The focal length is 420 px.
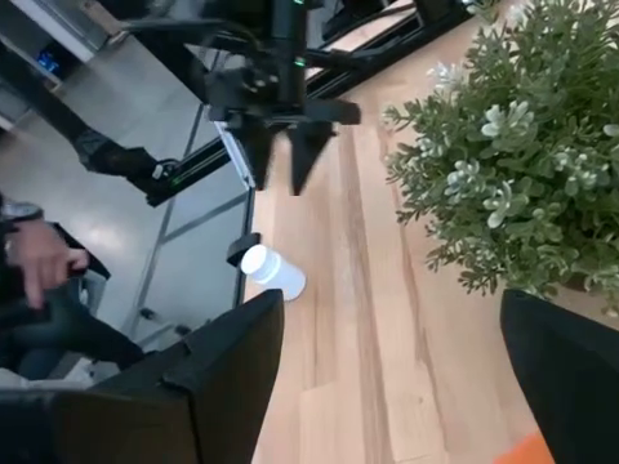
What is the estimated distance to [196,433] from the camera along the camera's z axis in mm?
62

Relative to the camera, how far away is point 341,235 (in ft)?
1.657

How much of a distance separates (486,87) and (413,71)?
1.435ft

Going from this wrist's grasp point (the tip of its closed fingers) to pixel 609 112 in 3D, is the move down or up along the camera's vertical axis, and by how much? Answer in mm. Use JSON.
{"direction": "up", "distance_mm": 71}

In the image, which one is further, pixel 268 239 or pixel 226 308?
pixel 226 308

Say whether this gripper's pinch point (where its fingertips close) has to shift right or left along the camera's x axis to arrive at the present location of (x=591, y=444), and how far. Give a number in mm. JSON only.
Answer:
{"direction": "right", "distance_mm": 27}

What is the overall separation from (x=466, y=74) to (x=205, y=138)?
3.027 meters

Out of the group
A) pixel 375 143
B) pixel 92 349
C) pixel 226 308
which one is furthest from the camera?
pixel 226 308

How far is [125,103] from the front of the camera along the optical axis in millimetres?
4916

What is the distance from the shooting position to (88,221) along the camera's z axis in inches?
146.03

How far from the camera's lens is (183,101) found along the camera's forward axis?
3791mm

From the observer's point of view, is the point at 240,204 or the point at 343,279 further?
the point at 240,204

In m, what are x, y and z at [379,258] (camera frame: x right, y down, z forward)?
(0.077, 0.029, 0.448)

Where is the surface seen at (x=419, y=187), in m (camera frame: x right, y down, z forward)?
(0.069, -0.028, 0.254)

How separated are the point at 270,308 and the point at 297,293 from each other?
40.1cm

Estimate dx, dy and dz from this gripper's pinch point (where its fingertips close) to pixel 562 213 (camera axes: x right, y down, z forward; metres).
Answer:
(0.103, -0.028, 0.085)

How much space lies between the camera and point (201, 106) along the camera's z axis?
3.480 metres

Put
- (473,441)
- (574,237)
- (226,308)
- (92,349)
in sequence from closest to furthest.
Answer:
(574,237) < (473,441) < (92,349) < (226,308)

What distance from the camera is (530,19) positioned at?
0.196m

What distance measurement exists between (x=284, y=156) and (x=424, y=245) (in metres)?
0.345

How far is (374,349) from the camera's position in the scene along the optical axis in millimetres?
391

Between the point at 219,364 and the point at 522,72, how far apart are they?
193 millimetres

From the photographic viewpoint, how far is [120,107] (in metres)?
4.922

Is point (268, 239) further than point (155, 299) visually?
No

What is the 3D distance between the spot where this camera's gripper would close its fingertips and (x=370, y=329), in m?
0.310

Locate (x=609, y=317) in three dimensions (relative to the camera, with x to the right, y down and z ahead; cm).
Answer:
(21.9, 6.3, 28.2)

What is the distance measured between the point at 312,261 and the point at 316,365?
13.4 cm
